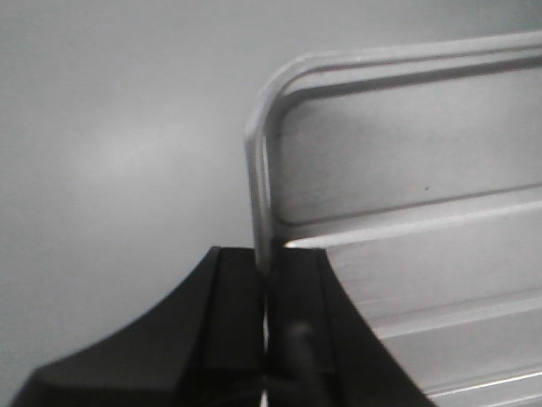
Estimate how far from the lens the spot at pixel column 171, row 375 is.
about 62 millimetres
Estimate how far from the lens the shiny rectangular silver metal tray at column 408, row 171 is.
about 156 millimetres
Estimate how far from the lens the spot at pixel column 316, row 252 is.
about 118 millimetres
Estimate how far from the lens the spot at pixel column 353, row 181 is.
about 150 millimetres
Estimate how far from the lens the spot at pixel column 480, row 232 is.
about 171 millimetres
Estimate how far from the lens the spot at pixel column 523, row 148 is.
about 162 millimetres
